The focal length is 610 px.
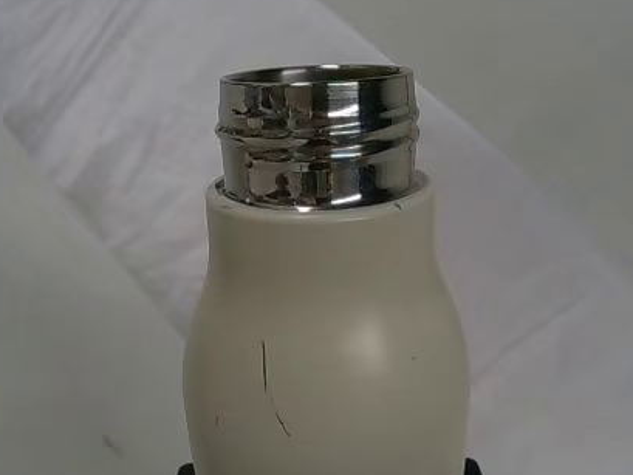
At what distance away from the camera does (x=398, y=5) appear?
649 mm

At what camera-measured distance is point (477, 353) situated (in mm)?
514

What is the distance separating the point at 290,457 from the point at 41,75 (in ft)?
2.339

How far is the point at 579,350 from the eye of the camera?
0.487 meters

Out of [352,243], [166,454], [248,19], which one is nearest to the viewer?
[352,243]

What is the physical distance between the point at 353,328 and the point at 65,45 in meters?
0.699

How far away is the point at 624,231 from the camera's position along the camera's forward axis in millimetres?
661

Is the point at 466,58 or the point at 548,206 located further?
the point at 466,58

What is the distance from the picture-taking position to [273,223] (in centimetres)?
12.0

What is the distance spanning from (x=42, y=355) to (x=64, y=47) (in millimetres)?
438

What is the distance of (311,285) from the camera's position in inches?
4.78

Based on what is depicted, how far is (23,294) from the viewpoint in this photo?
0.446m

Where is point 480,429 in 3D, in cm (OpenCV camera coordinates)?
(13.9, 16.3, 50.7)

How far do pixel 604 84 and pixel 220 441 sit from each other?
63.2cm

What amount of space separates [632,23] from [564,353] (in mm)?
359

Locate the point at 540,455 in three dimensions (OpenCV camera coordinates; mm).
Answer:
(184, 180, 490)

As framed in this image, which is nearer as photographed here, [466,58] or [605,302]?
[605,302]

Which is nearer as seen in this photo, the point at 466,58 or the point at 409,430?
the point at 409,430

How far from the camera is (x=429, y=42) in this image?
0.654 metres

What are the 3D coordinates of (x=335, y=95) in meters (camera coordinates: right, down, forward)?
(0.003, -0.026, 0.116)

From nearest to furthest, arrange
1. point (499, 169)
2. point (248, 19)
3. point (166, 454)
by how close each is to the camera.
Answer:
point (166, 454), point (499, 169), point (248, 19)

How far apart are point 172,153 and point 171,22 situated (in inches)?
5.55

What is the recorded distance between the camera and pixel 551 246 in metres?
0.503
